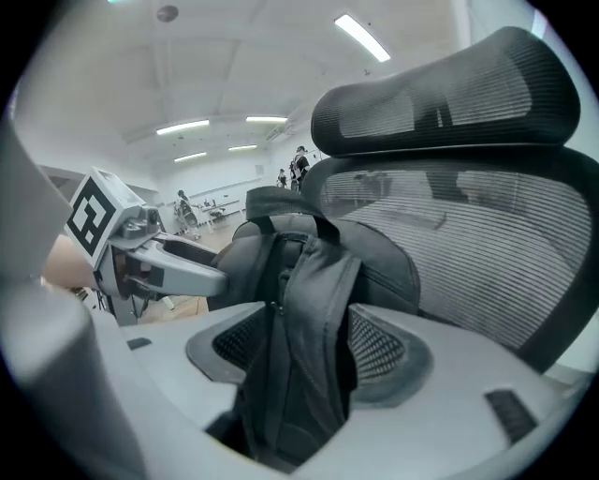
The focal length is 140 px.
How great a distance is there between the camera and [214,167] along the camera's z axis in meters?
4.784

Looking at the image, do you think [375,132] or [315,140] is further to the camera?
[315,140]

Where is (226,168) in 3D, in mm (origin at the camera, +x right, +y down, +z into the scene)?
(-3108, -2799, 5000)

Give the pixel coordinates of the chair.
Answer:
(486, 234)

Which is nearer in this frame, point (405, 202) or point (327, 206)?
point (405, 202)

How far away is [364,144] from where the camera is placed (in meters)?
0.196

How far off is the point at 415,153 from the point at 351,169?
0.115 metres

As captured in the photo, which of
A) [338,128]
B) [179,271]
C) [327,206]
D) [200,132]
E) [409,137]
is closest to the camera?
[179,271]

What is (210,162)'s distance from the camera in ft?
15.240

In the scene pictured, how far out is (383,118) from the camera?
16.0cm

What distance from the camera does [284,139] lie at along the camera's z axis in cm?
498.6

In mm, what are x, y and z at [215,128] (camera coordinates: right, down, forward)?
(-2899, -3617, 3585)

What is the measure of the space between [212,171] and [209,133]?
1.484m

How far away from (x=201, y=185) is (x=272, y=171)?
3052mm

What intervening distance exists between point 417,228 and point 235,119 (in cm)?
547.6

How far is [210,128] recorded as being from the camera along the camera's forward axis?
3474mm

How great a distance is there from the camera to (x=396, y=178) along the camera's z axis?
18.2 cm

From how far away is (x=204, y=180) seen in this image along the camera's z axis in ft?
15.611
